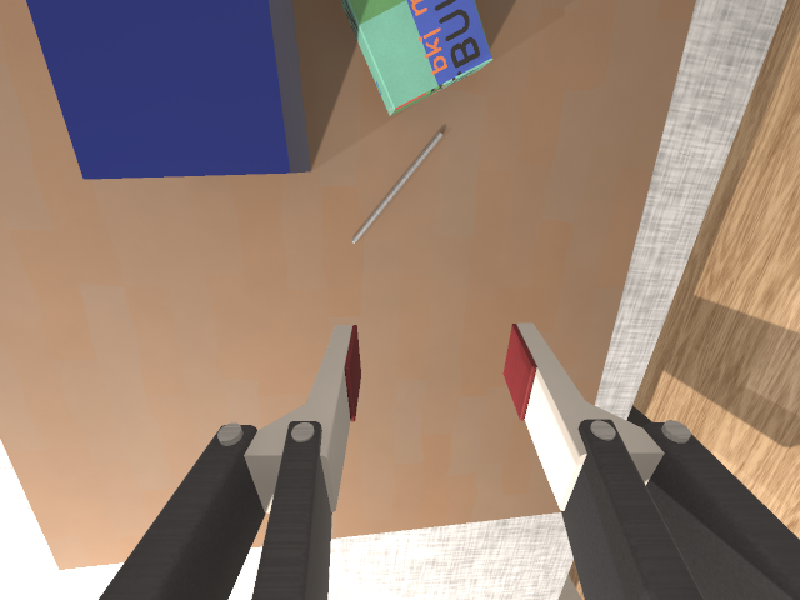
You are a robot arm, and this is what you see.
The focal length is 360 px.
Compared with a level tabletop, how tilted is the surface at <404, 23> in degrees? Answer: Around 0 deg
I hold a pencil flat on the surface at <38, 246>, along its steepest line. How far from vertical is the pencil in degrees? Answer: Around 90 deg
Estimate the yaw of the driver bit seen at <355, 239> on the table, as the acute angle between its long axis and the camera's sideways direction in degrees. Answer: Around 49 deg
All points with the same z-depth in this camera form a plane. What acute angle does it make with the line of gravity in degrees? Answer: Around 68 deg
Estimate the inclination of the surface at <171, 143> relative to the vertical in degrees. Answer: Around 90 deg
